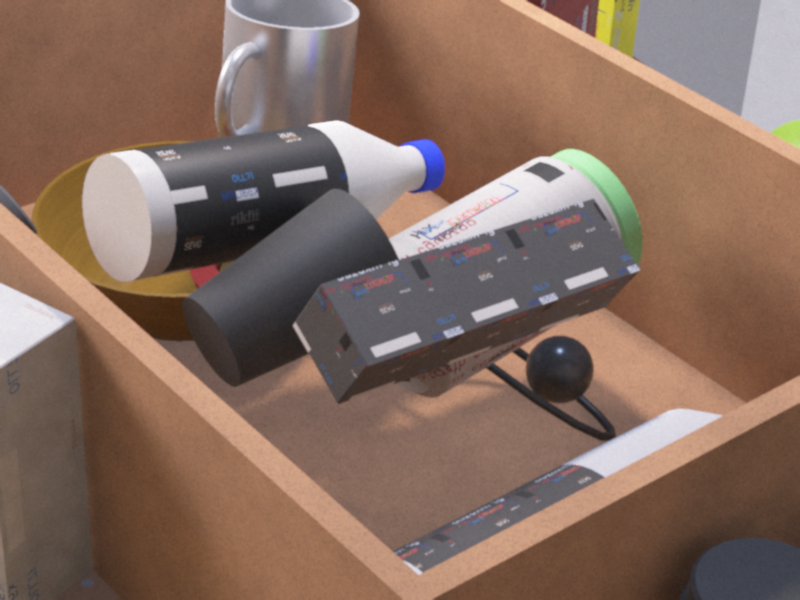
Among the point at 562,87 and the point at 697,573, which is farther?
the point at 562,87

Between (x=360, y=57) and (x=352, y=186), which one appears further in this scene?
(x=360, y=57)

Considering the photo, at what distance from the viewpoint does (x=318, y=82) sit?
3.687ft

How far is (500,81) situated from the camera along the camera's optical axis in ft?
3.83

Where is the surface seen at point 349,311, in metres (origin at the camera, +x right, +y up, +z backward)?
(-0.024, -0.005, -0.850)

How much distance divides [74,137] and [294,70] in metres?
0.20

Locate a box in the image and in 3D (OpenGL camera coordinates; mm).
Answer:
(462, 299), at (30, 0, -881)

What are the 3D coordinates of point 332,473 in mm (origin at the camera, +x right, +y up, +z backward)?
(-38, -97, -1011)

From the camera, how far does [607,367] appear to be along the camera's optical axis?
1105mm

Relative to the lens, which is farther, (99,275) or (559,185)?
(99,275)

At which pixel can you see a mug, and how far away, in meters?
[285, 64], 1.113 meters

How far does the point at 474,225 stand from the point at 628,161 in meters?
0.16

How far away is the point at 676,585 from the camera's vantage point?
2.673 ft

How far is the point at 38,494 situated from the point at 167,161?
0.18 meters

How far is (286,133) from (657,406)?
280 millimetres

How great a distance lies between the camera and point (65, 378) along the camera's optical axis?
862 mm

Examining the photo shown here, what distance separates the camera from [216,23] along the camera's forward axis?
4.133 feet

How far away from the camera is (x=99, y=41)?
1203mm

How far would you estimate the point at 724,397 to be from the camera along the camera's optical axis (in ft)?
3.56
